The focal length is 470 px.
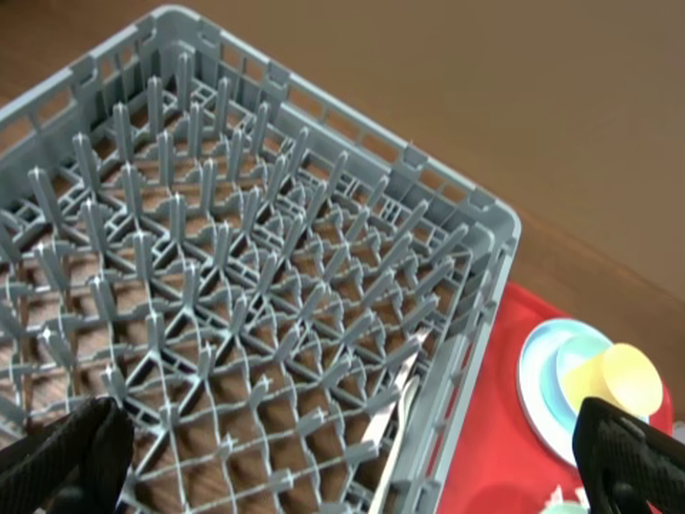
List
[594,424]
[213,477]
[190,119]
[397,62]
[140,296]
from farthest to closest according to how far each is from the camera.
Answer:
[397,62], [190,119], [140,296], [213,477], [594,424]

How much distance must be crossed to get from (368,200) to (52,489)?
0.540 m

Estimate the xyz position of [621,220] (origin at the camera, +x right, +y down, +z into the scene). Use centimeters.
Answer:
(39.9, -5.2, 64.7)

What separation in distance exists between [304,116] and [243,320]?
0.884 ft

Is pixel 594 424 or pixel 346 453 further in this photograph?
pixel 346 453

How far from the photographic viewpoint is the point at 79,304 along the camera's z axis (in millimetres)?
449

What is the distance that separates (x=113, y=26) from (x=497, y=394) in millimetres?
690

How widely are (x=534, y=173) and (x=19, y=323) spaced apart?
62.9cm

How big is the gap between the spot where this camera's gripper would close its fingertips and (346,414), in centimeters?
38.2

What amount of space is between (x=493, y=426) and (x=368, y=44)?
502mm

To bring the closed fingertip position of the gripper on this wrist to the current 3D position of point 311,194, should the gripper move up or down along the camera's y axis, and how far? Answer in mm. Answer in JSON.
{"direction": "up", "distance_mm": 111}

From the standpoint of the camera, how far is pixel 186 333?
45.4 centimetres

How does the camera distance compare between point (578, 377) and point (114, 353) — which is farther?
point (578, 377)

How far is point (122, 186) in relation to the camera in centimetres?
51.5

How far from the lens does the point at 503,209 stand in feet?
1.790

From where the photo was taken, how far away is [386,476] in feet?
1.414

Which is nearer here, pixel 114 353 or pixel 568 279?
pixel 114 353

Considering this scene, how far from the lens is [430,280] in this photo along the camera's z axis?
21.57 inches

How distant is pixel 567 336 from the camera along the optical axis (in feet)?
1.891

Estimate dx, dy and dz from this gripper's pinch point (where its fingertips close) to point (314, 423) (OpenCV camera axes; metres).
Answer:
(-0.025, 0.107, 0.297)

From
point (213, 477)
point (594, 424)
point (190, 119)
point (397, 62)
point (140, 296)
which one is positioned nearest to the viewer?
point (594, 424)

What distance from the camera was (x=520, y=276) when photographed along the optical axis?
63.2 centimetres

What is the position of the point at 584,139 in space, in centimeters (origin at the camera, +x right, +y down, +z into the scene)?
(31.1, -15.1, 58.4)

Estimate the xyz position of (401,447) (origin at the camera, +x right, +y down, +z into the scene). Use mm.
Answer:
(59, 188, 454)

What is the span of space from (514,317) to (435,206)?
0.575 ft

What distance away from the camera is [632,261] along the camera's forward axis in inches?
27.18

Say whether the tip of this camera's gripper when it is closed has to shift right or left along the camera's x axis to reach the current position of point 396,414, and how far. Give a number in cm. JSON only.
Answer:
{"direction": "right", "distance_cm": 5.4}
